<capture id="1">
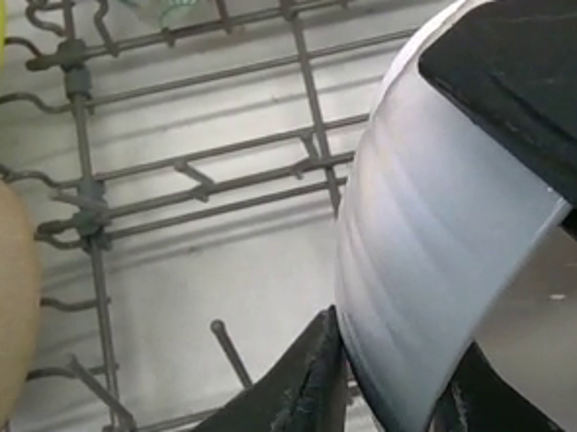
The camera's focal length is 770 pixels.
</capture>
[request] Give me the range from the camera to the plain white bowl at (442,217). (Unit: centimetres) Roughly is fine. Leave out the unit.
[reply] 10
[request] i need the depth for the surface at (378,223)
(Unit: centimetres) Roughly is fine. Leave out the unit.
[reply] 11
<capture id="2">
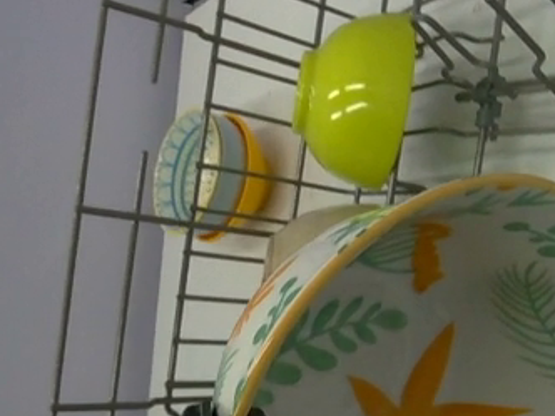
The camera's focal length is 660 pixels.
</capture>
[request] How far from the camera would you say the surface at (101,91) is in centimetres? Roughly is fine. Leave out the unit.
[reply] 80
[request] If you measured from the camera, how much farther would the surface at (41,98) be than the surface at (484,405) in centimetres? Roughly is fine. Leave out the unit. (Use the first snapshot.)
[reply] 30
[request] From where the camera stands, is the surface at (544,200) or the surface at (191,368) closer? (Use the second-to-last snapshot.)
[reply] surface at (544,200)
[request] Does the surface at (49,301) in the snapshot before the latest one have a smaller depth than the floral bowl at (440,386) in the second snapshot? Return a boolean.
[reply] False
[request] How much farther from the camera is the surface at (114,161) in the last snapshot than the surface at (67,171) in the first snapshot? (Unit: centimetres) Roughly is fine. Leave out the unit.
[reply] 42
